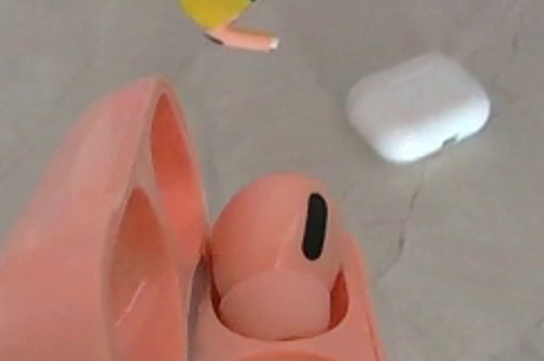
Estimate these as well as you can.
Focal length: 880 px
Q1. To get the white case located at x=422, y=105 more centred, should the arm rotate the camera a bit right?
A1. yes

Q2. For a grab at the centre of this view, which way should the robot correct to get the lid, left or right?
A2. left

Q3. If someone blew on the lid from the side facing the middle of the photo, which way would it drift in the image, left or right?
A3. left

